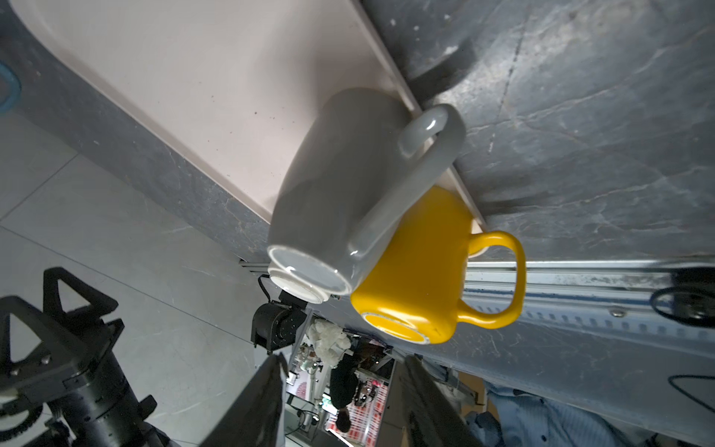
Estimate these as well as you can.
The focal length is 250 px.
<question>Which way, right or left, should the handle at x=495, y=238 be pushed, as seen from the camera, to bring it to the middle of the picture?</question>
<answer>left</answer>
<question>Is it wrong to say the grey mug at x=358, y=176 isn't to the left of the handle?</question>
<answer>yes</answer>
